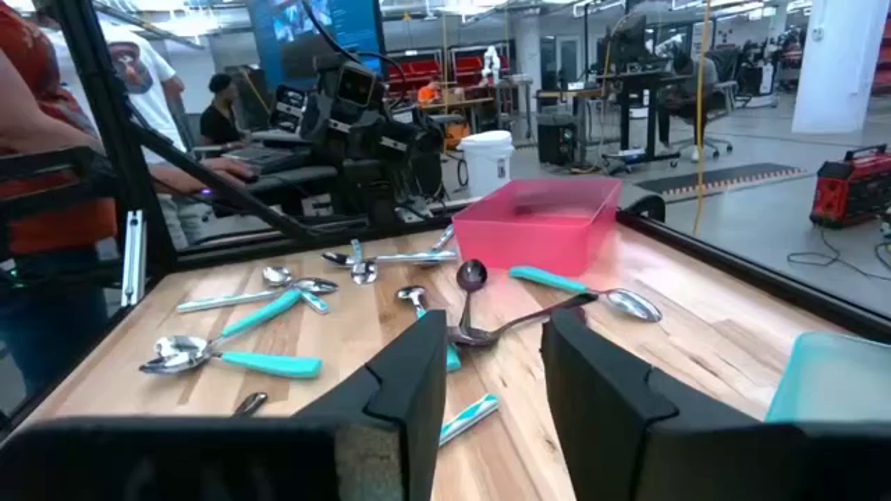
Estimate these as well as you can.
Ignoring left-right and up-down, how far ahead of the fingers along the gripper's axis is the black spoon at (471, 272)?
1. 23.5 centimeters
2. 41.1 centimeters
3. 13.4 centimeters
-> 2.
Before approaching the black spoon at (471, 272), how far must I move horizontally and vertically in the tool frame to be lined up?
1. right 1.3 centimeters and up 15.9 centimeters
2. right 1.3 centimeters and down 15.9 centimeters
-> 2.
